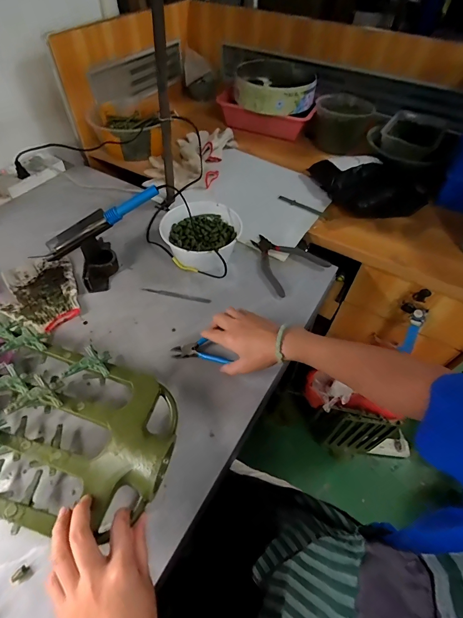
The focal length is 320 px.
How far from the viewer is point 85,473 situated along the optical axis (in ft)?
1.25

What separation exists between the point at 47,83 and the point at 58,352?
0.77 meters

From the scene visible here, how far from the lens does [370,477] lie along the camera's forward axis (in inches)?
43.63

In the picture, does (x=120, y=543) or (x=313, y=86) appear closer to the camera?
(x=120, y=543)

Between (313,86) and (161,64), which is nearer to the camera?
(161,64)

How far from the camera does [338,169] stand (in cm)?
83.3

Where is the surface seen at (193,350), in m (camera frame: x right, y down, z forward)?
(-0.065, 0.071, 0.537)

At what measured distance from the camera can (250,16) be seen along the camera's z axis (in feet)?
3.37

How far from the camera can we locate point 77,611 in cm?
29.1

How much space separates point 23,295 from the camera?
0.61 metres

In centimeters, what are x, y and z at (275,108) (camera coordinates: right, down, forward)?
(13.3, -61.3, 96.8)

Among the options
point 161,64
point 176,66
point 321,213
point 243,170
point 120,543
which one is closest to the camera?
point 120,543

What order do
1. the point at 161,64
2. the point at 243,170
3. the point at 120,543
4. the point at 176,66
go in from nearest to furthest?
the point at 120,543 < the point at 161,64 < the point at 243,170 < the point at 176,66

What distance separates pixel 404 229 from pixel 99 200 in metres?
0.79

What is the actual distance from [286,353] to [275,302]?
0.21 m

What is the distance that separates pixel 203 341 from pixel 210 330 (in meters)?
0.03

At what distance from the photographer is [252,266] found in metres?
0.69

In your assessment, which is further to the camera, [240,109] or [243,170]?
[240,109]

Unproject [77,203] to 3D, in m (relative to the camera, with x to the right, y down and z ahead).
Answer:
(-0.409, -0.282, 0.843)

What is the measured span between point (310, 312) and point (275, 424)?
0.70m

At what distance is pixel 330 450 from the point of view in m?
1.14

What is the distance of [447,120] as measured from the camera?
88.1 cm

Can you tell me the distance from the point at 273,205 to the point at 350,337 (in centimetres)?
44.5
